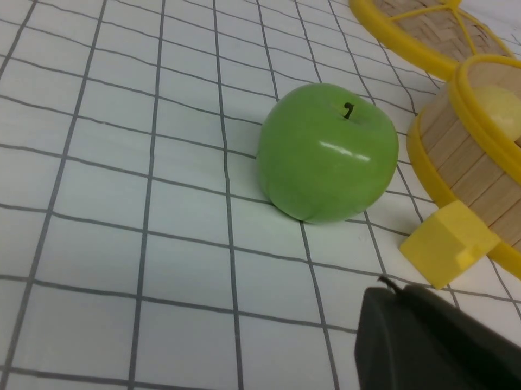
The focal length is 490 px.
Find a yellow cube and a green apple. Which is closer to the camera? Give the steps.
Yellow cube: pixel (451, 241), depth ≈ 28.1 cm
Green apple: pixel (328, 153), depth ≈ 25.3 cm
Comparison: 25.3 < 28.1
Answer: green apple
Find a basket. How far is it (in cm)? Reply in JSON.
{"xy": [475, 168], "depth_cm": 33.2}
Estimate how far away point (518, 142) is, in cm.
40.5
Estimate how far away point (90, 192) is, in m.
0.255
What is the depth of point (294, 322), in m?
0.243
